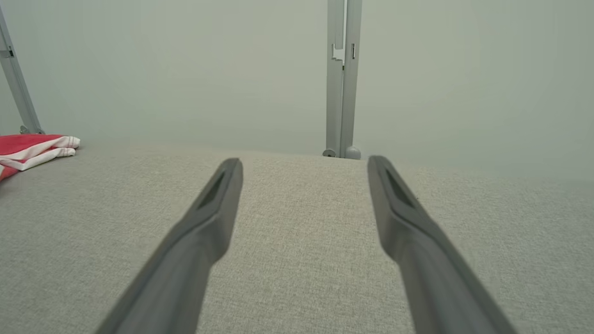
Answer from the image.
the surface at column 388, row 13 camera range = 66 cm
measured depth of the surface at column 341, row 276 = 28 cm
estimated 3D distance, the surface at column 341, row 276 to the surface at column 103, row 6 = 91 cm
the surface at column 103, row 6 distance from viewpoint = 79 cm
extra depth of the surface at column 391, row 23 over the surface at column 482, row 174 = 22 cm
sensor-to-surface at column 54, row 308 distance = 26 cm
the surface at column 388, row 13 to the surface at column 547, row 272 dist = 57 cm
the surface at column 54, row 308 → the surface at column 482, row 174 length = 51 cm
